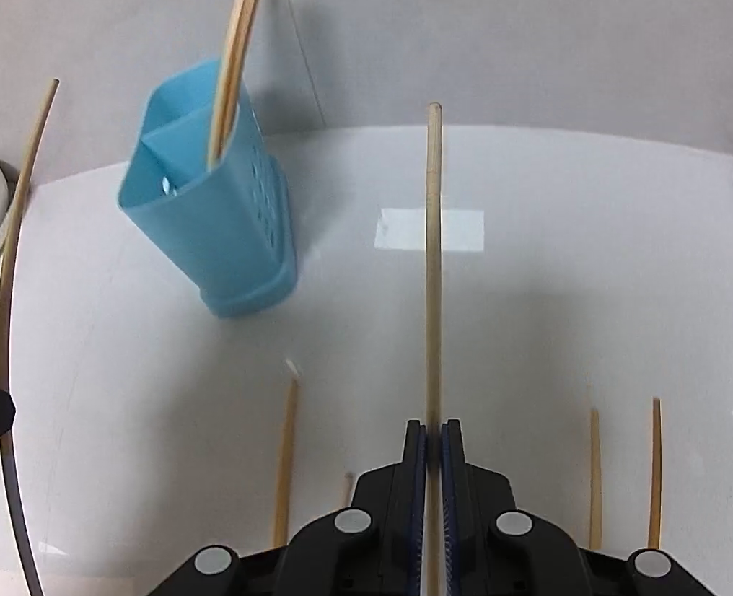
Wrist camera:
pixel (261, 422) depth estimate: 11.1 inches
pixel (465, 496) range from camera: 3.2 inches
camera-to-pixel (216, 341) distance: 12.7 inches
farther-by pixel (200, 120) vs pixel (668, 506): 2.9 inches
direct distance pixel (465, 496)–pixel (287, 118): 15.8 inches
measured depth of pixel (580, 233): 12.1 inches
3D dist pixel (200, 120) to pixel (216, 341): 6.3 inches
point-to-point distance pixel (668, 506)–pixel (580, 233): 8.1 inches
